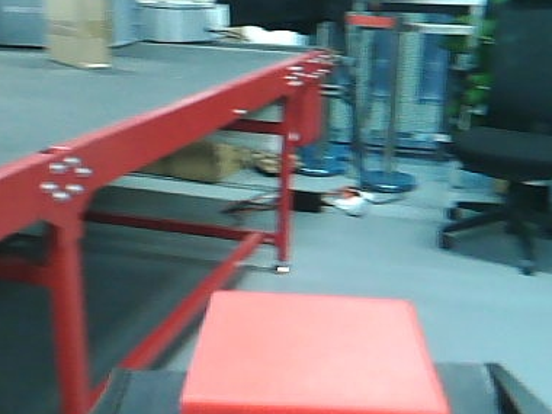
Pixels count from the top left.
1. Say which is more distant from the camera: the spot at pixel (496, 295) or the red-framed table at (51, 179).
the spot at pixel (496, 295)
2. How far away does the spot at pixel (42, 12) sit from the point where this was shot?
approximately 2.70 m
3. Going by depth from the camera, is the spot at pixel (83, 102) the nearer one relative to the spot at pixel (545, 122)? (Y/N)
Y
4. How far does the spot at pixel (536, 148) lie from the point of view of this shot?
approximately 2.69 m
